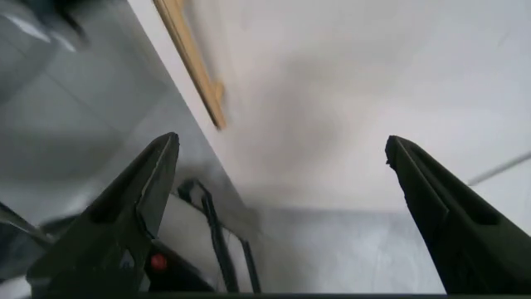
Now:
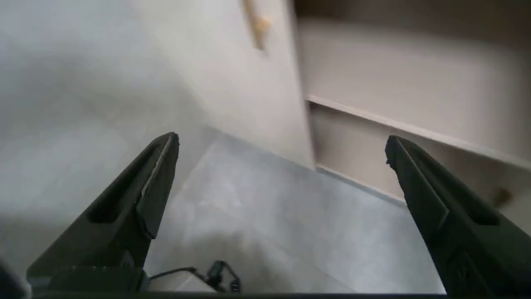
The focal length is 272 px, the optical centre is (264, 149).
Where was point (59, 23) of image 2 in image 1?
out of view
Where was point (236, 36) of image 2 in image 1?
out of view
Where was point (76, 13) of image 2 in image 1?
out of view
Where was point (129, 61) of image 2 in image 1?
out of view
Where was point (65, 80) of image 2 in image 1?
out of view
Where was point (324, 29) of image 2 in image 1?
out of view
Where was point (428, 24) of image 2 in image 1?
out of view
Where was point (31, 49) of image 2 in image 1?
out of view
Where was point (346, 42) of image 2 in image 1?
out of view
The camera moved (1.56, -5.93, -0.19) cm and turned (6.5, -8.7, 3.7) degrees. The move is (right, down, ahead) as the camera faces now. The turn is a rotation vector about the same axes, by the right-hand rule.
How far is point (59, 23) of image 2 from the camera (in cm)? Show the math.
In image 1: out of view, so can't triangulate
Depth by eye ≈ 55.7 cm
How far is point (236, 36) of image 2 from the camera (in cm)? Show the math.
In image 1: out of view, so can't triangulate
Depth by eye ≈ 47.3 cm
